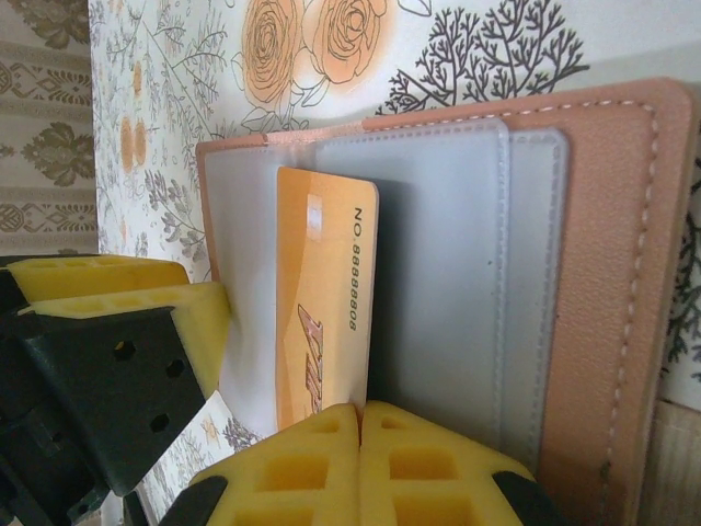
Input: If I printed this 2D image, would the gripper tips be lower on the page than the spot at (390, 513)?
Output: No.
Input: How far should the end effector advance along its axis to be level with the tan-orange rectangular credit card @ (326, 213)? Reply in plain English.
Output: The tan-orange rectangular credit card @ (326, 213) lies ahead of the gripper tips, along the gripper axis, by 0.7 in.
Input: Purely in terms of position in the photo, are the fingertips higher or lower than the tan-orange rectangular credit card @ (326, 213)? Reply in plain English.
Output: The fingertips are lower in the photo.
